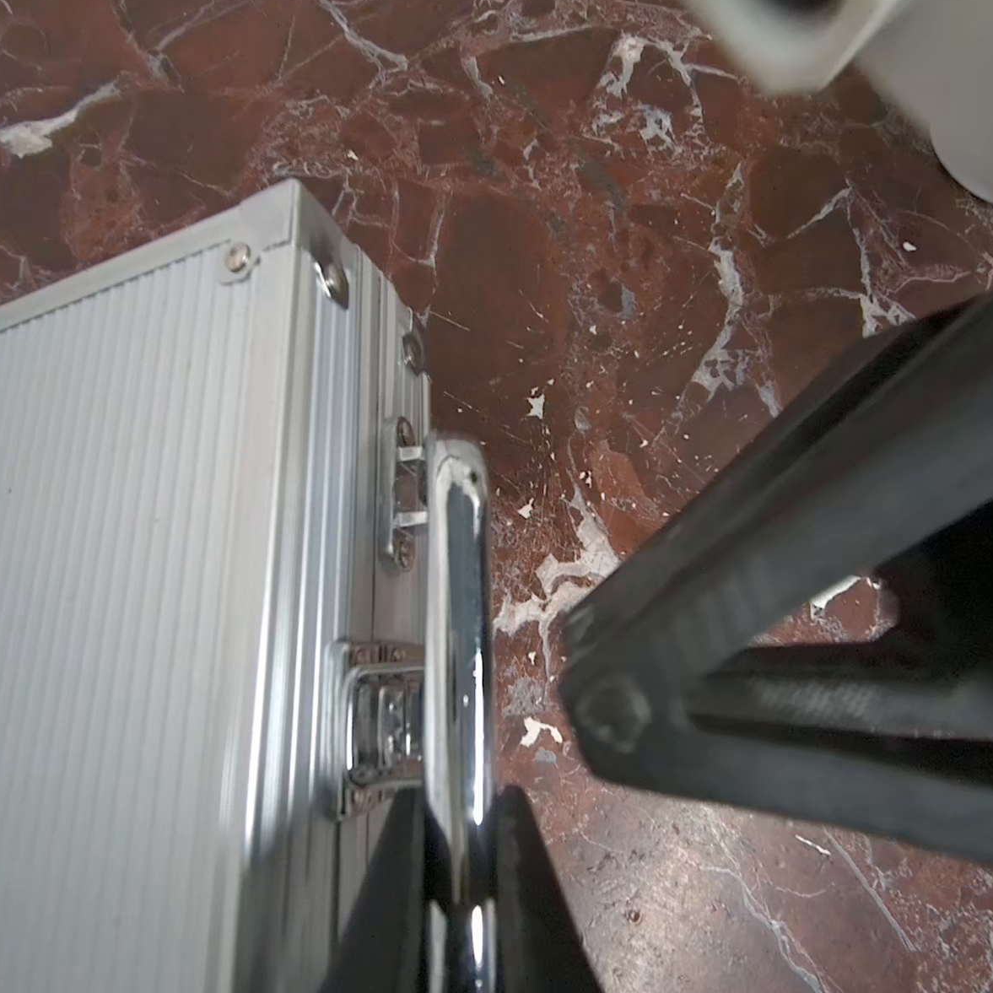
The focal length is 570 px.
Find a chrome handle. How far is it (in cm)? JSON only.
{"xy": [461, 730], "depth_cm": 8.4}
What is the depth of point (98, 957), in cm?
8.8
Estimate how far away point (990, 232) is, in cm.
33.5
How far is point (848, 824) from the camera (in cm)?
7.0
